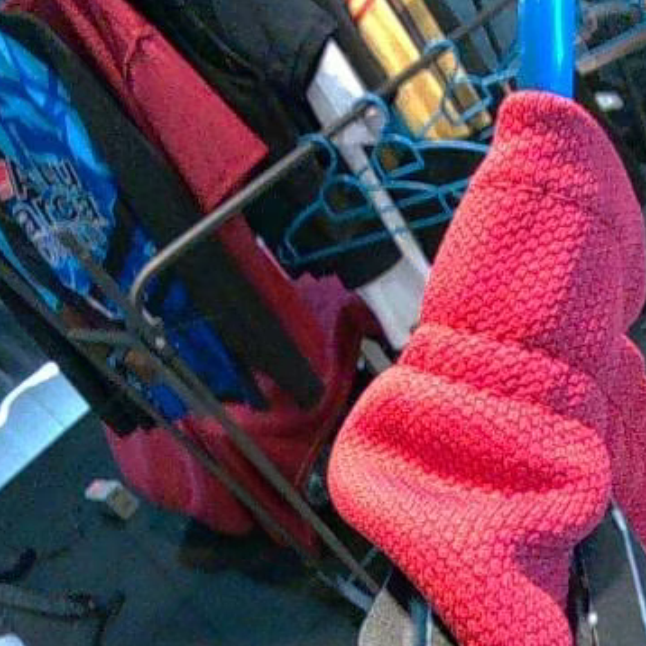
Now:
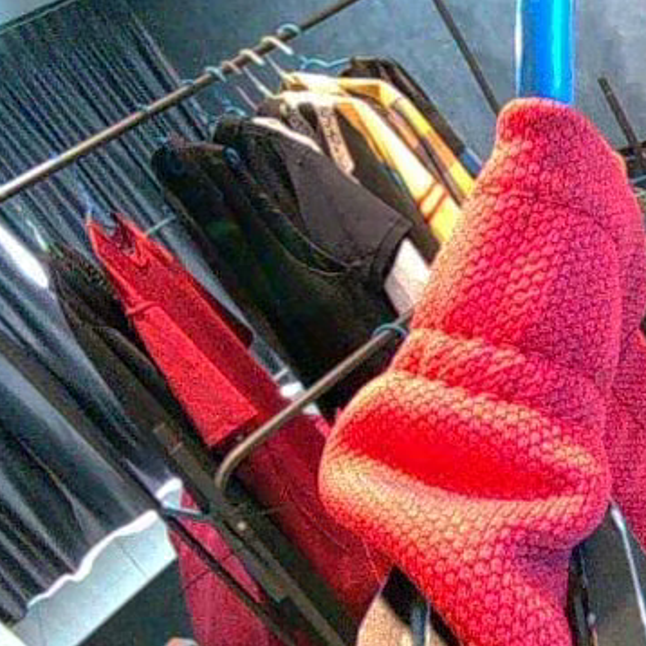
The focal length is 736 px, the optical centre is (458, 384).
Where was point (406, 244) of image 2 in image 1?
[332, 46]
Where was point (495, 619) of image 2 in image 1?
moved
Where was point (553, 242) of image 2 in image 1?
moved
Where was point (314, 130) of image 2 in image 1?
out of view
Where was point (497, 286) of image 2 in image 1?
moved
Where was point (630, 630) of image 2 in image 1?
on the gripper
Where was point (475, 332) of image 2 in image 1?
moved
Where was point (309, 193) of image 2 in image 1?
out of view
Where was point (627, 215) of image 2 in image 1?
on the gripper
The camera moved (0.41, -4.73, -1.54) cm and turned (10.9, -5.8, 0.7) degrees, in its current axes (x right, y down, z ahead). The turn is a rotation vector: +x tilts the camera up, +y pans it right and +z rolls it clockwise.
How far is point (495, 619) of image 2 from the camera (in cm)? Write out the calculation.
Same point in image 1: it moved, so can't triangulate
Depth ≈ 6.6 cm
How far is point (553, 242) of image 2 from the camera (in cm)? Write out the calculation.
Same point in image 1: it moved, so can't triangulate
Depth ≈ 8.4 cm
